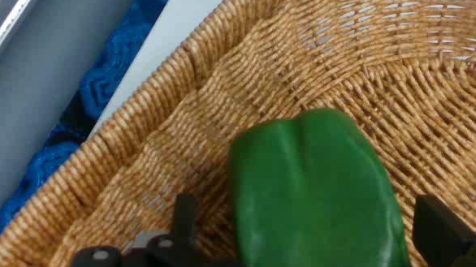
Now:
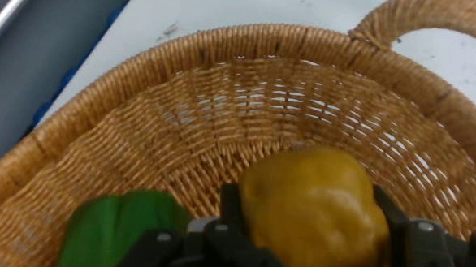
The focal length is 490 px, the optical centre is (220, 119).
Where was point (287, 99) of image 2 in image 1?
[447, 5]
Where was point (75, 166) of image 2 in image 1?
[215, 95]
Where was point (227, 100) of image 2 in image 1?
[376, 11]
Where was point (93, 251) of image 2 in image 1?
[272, 188]
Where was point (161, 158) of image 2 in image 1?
[298, 87]
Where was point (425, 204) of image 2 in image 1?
out of view
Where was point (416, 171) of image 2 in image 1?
out of view
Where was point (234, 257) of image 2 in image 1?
on the gripper
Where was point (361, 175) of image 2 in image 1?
out of view
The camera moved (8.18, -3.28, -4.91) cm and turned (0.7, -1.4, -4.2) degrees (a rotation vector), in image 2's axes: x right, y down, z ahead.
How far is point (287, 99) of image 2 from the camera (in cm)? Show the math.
Match in image 1: (447, 5)
Lens distortion: small
Without the rotation = (447, 5) rotated by (-0.7, 1.4, 4.2) degrees = (469, 27)
Parallax in x = 469 - 287 = 182 px
Pixels from centre = 469 - 220 = 249 px
Depth = (focal length · move right - pixels from centre · move ahead) / parallax = (490 · 8.18 - 249 · (-4.91)) / 182 = (4008.2 - (-1222.59)) / 182 = 5230.79 / 182 = 28.7 cm
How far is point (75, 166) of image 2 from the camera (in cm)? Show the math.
Match in image 1: (215, 95)
Lens distortion: small
Without the rotation = (215, 95) rotated by (-0.7, 1.4, 4.2) degrees = (229, 101)
Parallax in x = 229 - 75 = 154 px
Pixels from centre = 229 - 220 = 9 px
Depth = (focal length · move right - pixels from centre · move ahead) / parallax = (490 · 8.18 - 9 · (-4.91)) / 154 = (4008.2 - (-44.19)) / 154 = 4052.39 / 154 = 26.3 cm
